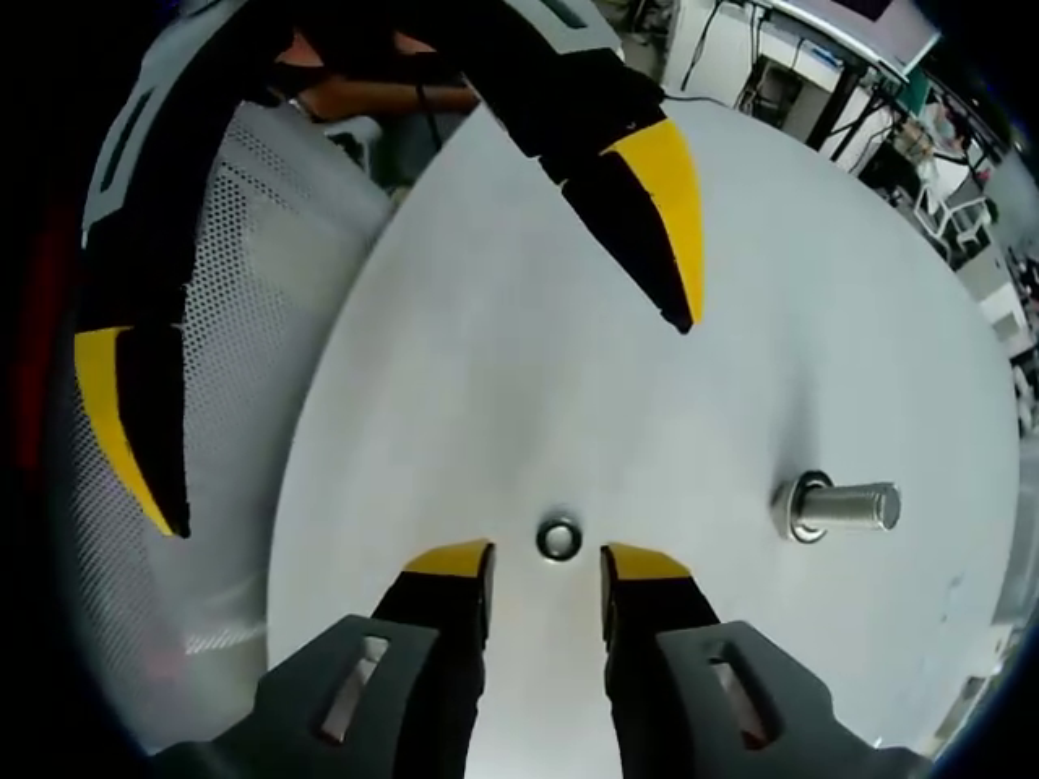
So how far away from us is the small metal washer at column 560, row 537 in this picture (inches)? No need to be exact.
5 in
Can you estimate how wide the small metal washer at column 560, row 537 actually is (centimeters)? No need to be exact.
2 cm
